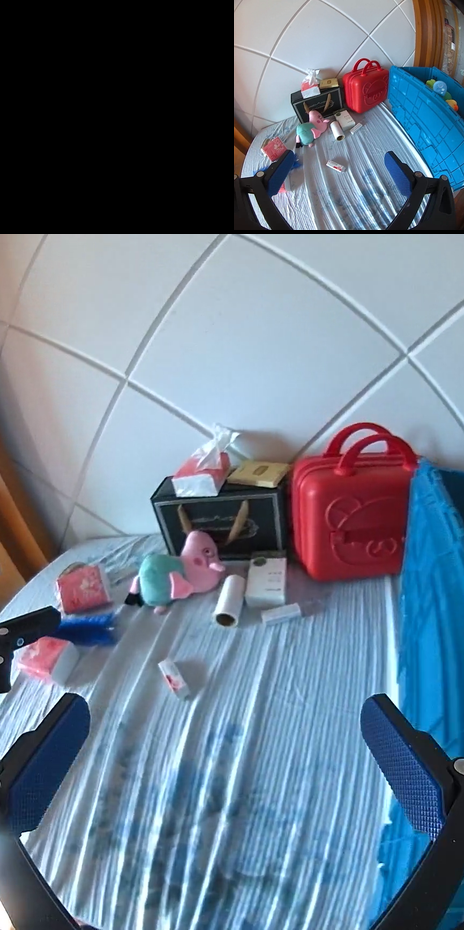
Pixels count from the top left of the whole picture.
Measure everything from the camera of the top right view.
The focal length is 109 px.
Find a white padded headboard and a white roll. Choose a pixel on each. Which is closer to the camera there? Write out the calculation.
White padded headboard: pixel (303, 35), depth ≈ 39.4 cm
White roll: pixel (337, 131), depth ≈ 51.4 cm
Depths: 39.4 < 51.4
Closer to the camera: white padded headboard
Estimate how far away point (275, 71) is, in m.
0.458
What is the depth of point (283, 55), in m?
0.423
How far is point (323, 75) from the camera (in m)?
0.581
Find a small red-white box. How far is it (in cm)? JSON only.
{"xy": [335, 166], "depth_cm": 42.5}
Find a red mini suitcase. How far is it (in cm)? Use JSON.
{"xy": [366, 88], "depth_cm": 50.1}
